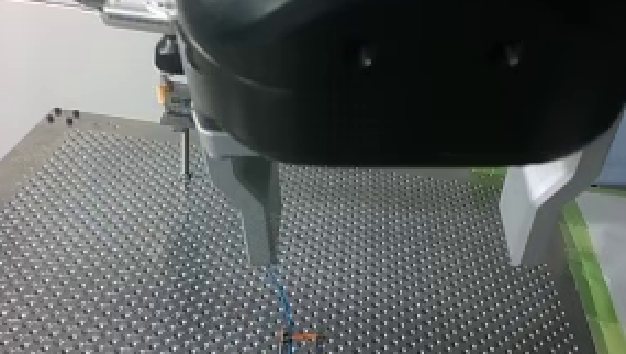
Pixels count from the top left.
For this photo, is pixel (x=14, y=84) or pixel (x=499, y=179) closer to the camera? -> pixel (x=499, y=179)
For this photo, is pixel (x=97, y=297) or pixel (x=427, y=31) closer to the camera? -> pixel (x=427, y=31)
